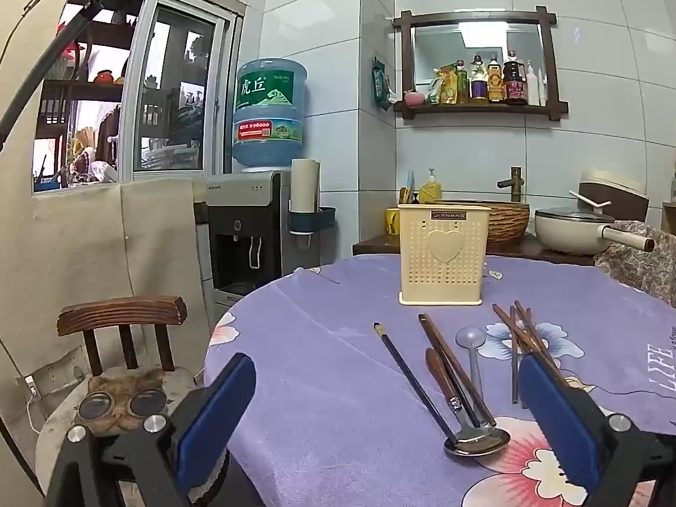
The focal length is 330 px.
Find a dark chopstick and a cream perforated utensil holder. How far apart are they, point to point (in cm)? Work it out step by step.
Dark chopstick: at (412, 379), depth ≈ 29.7 cm
Cream perforated utensil holder: at (442, 255), depth ≈ 49.0 cm
Offset across the image ≈ 13.7 cm
Depth offset = 49.0 − 29.7 = 19.3 cm
Distance = √(offset across the image² + depth offset²) = √(13.7² + 19.3²) = 23.7 cm
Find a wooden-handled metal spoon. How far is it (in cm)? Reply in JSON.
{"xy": [478, 442], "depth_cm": 19.1}
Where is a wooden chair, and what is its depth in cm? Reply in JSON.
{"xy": [122, 336], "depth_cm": 42.5}
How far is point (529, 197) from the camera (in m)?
1.29
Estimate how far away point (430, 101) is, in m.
1.26
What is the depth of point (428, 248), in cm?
48.9
